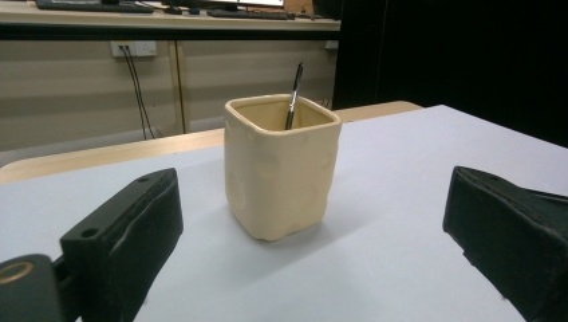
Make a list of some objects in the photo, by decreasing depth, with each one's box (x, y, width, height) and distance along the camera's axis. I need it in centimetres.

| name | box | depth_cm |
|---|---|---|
| white power outlet | [326, 40, 13, 11] | 181.5 |
| black keyboard | [206, 9, 89, 11] | 151.3 |
| white power outlet | [111, 40, 46, 18] | 124.2 |
| black cable | [119, 46, 36, 94] | 119.9 |
| black pen | [285, 62, 18, 68] | 28.8 |
| beige ceramic cup | [225, 94, 117, 147] | 22.1 |

